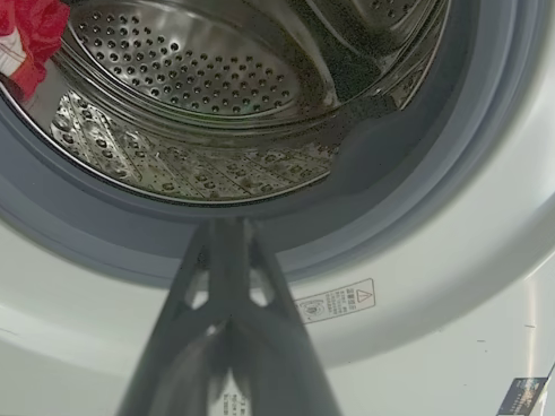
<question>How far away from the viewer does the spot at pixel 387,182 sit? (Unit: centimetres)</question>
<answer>34.8 cm from the camera.</answer>
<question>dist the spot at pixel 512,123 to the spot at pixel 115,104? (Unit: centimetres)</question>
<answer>Around 54.3 cm.</answer>
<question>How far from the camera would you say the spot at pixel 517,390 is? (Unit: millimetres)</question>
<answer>Around 406 mm.</answer>
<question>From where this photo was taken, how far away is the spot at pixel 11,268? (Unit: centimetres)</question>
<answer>About 36.7 cm.</answer>
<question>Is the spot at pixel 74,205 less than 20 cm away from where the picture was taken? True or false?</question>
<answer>false</answer>
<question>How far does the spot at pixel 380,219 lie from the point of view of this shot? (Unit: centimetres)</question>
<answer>34.4 cm or so.</answer>
